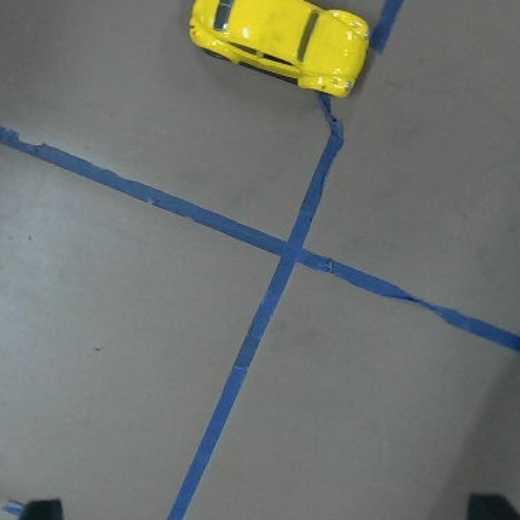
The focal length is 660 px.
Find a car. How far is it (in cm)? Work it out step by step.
Pixel: (252, 24)
Opposite edges: (194, 4), (362, 62)
Span in pixels = √((362 − 194)² + (62 − 4)²) = 178 px
Physical span ≈ 10.6 cm
Depth = focal length × physical span ÷ span in pixels = 660 × 10.6 ÷ 178 = 39.3 cm
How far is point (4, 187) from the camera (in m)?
0.431
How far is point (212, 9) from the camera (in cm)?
38.5
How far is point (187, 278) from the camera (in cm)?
43.5
